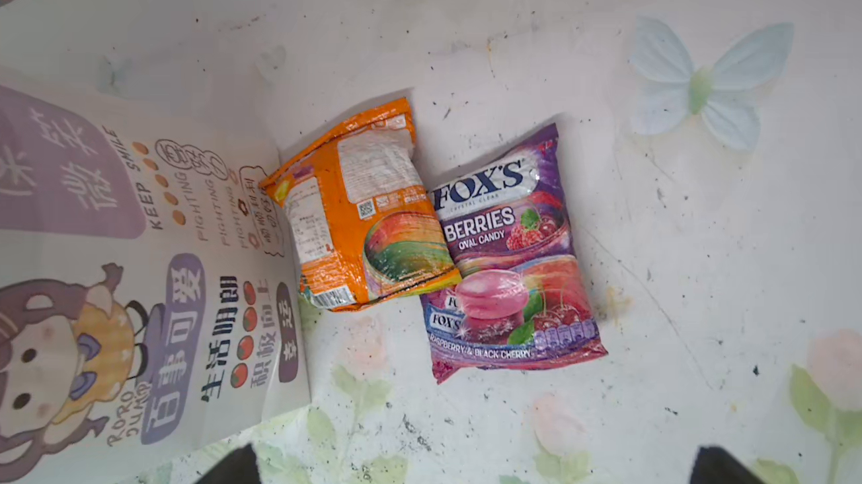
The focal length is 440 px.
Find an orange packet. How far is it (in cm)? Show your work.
Pixel: (349, 191)
Endpoints: (292, 232), (426, 192)
Apparent size = sqrt((426 - 292)^2 + (232 - 192)^2) = 140 px
Actual size ≈ 9.7 cm
Distance = focal length * actual size / apparent size = 440 * 9.7 / 140 = 30.5 cm
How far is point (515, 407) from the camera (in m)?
0.328
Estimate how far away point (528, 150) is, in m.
0.315
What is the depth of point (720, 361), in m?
0.296
